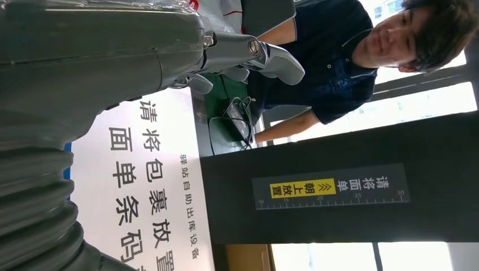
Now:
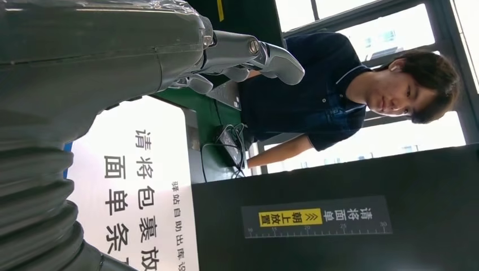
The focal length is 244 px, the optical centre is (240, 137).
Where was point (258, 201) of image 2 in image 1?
[269, 173]
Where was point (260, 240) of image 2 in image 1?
[271, 212]
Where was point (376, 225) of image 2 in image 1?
[393, 194]
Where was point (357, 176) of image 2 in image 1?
[374, 144]
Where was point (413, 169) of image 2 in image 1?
[434, 135]
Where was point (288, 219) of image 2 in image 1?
[300, 190]
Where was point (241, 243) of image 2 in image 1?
[252, 215]
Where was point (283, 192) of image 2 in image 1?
[294, 162]
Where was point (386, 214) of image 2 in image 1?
[404, 183]
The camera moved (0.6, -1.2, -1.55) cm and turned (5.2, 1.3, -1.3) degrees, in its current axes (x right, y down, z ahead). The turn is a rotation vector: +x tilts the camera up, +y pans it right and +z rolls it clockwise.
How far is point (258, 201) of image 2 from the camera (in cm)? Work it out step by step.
Match in image 1: (269, 173)
Lens distortion: small
Corrected for the turn = (269, 173) rotated by (-5.2, -1.3, 1.3) degrees = (263, 196)
Disparity in x = 263 - 258 = 5 px, too small to triangulate
Estimated depth ≈ 39.2 cm
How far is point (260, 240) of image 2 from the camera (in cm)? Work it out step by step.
Match in image 1: (271, 212)
Lens distortion: small
Corrected for the turn = (271, 212) rotated by (-5.2, -1.3, 1.3) degrees = (264, 237)
Disparity in x = 264 - 260 = 4 px, too small to triangulate
Estimated depth ≈ 38.3 cm
